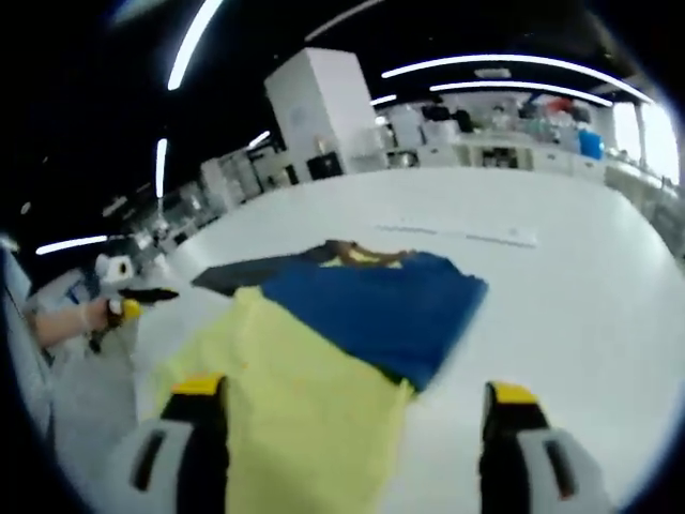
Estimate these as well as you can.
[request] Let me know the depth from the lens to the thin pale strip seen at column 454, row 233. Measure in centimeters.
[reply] 34.6 centimeters
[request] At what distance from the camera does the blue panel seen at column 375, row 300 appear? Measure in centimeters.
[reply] 25.6 centimeters
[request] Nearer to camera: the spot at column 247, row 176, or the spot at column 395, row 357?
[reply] the spot at column 395, row 357
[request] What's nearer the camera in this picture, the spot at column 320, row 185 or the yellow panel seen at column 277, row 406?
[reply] the yellow panel seen at column 277, row 406
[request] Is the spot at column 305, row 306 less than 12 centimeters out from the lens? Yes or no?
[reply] no
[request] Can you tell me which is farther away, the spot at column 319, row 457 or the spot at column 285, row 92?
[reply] the spot at column 285, row 92
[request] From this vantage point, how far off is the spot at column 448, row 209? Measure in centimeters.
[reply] 43.5 centimeters
